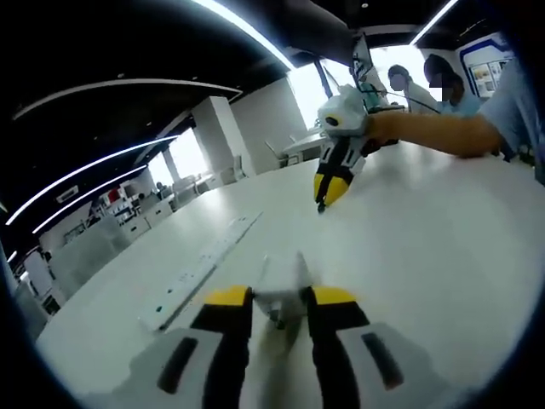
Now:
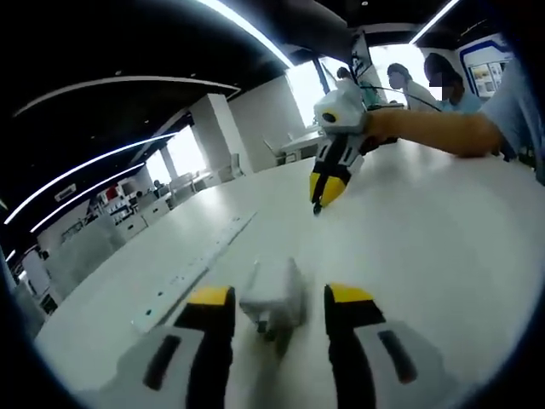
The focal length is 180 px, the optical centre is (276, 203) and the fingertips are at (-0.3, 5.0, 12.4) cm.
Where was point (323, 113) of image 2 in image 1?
[326, 117]
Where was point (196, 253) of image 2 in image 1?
[203, 251]
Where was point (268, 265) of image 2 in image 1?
[277, 260]
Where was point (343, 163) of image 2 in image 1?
[346, 164]
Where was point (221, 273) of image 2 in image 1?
[230, 270]
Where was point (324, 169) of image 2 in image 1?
[328, 170]
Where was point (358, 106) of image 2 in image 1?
[360, 110]
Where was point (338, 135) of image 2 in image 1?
[341, 138]
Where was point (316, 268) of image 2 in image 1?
[321, 263]
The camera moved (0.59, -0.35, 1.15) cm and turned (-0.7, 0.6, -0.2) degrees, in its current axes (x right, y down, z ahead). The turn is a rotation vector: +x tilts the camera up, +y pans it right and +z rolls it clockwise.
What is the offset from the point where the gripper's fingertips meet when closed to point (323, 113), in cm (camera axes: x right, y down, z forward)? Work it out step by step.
Same point in image 1: (326, 117)
Lens distortion: too large to triangulate
Estimated depth ≈ 24.1 cm
Right of the camera ≈ 7.1 cm
Down from the camera ≈ -13.6 cm
Offset = (right, down, depth) - fingertips = (7.1, -13.6, 24.1) - (-0.3, 5.0, 12.4) = (7.4, -18.6, 11.7) cm
Between the fingers? no
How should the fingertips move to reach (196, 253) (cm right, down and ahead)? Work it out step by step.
Same point in image 1: (203, 251)
Lens distortion: small
Without the rotation = (203, 251) rotated by (0.7, -0.6, 0.2) degrees = (201, 249)
Shift in x = 201 - 196 = 5 px, too small to triangulate
Estimated depth ≈ 26.4 cm
Right of the camera ≈ -13.0 cm
Down from the camera ≈ 8.0 cm
Offset = (right, down, depth) - fingertips = (-13.0, 8.0, 26.4) - (-0.3, 5.0, 12.4) = (-12.7, 3.0, 14.0) cm
Between the fingers? no
